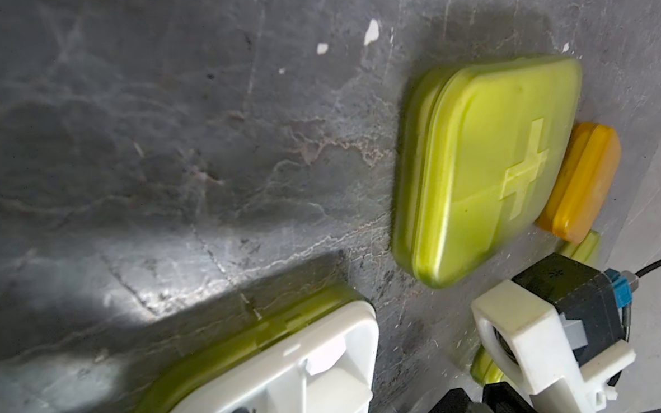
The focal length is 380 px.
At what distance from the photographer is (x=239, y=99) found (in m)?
0.078

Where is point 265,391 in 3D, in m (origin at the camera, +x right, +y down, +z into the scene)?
(-0.016, 0.044, 0.096)

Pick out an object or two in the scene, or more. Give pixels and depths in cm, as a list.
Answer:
- orange pillbox (578,183): 21.9 cm
- open pillbox (287,409): 9.6 cm

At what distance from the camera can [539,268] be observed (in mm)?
150

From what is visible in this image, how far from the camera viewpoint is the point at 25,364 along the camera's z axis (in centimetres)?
6.9

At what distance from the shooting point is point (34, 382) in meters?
0.071

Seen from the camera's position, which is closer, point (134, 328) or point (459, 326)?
point (134, 328)

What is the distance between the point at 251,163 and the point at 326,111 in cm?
2.3

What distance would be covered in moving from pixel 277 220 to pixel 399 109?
0.049 metres

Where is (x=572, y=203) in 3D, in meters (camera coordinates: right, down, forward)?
(0.151, -0.001, 0.221)

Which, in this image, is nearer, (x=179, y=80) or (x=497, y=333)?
(x=179, y=80)

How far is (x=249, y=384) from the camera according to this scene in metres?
0.086

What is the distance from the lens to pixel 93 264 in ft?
0.233

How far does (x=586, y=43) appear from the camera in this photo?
0.638 ft

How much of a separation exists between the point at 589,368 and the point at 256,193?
137 millimetres

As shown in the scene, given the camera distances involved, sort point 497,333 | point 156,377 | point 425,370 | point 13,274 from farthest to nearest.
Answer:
1. point 425,370
2. point 497,333
3. point 156,377
4. point 13,274

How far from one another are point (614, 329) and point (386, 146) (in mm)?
112

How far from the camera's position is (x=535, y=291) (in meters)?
0.139
